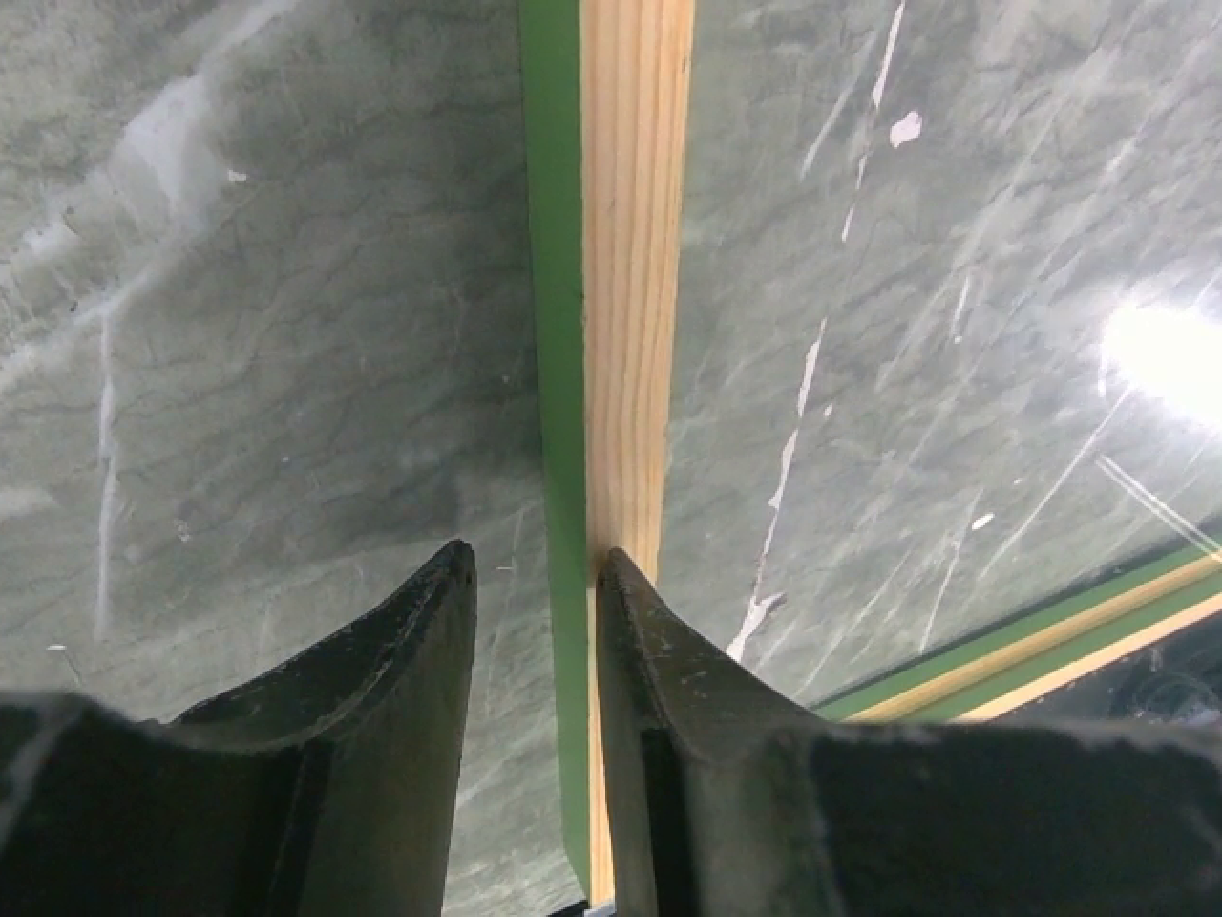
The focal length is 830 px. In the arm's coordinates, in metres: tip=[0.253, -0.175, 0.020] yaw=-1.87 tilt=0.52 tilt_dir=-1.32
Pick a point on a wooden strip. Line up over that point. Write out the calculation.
Wooden strip: at (634, 373)
Where the gripper would land: (503, 512)
Error right in the image ≈ 0.019 m
Error up in the image ≈ 0.035 m
Image right, in the arm's axes = (cos(yaw), sin(yaw)) = (cos(-1.87), sin(-1.87)) = (-0.295, -0.956)
Image up, in the arm's axes = (-sin(yaw), cos(yaw)) = (0.956, -0.295)
Move = error right · image right + error up · image up = 0.019 · (-0.295, -0.956) + 0.035 · (0.956, -0.295) = (0.028, -0.028) m
New position = tip + move = (0.253, -0.175) + (0.028, -0.028) = (0.281, -0.203) m
Distance to move = √(0.028² + (-0.028)²) = 0.040 m
Lined up before moving (within 0.02 m)? 0.040 ≥ 0.02, so no
